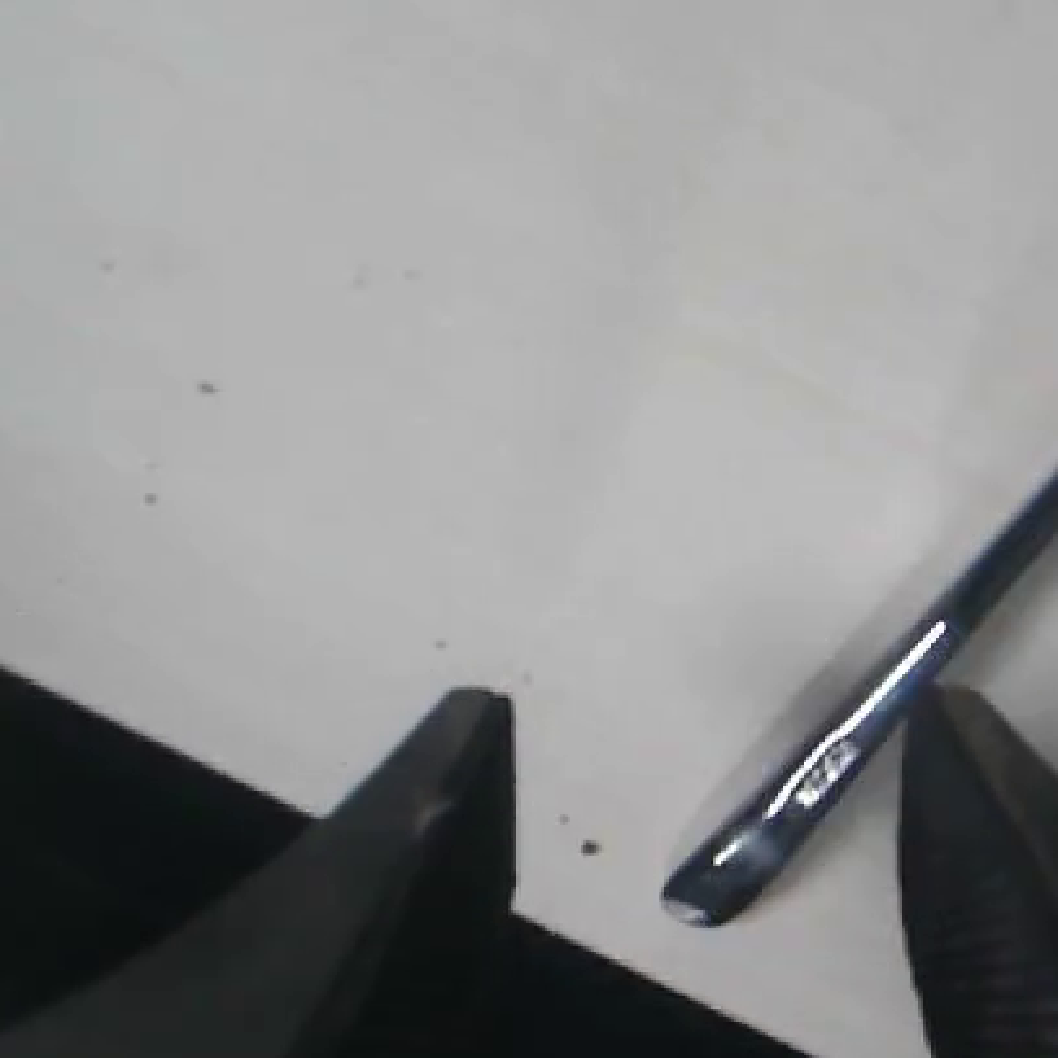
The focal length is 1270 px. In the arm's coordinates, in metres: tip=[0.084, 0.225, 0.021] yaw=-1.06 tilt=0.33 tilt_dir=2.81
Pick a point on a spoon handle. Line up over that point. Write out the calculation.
Spoon handle: pixel (1033, 532)
Where the gripper would land: (778, 578)
Error right in the picture ≈ 0.026 m
Error up in the picture ≈ 0.014 m
Picture right, in the arm's axes = (cos(yaw), sin(yaw)) = (cos(-1.06), sin(-1.06)) = (0.489, -0.872)
Picture up, in the arm's axes = (-sin(yaw), cos(yaw)) = (0.872, 0.489)
Move = error right · picture right + error up · picture up = 0.026 · (0.489, -0.872) + 0.014 · (0.872, 0.489) = (0.025, -0.016) m
Target = tip + move = (0.084, 0.225) + (0.025, -0.016) = (0.109, 0.209) m
Distance to move = √(0.025² + (-0.016)²) = 0.030 m
Lined up to begin with (within 0.02 m)? 0.030 ≥ 0.02, so no
